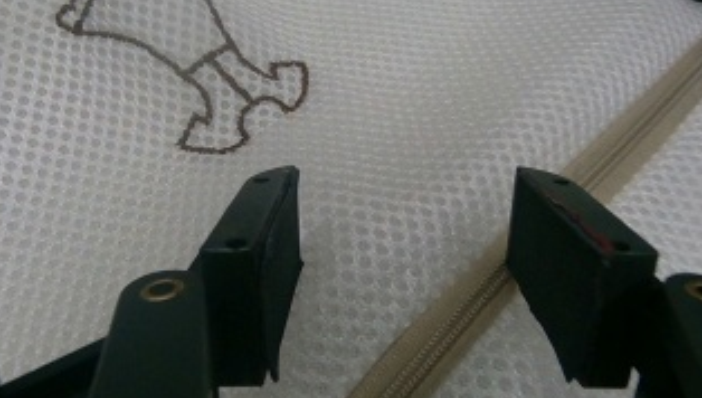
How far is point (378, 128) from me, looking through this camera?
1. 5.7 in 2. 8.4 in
1
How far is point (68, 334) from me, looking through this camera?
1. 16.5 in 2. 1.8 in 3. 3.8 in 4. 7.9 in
3
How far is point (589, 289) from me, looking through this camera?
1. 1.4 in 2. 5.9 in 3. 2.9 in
3
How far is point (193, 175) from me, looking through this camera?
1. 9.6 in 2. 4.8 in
2
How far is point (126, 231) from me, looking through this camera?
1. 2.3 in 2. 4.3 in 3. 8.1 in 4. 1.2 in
2
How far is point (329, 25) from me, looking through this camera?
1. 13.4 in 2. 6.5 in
2
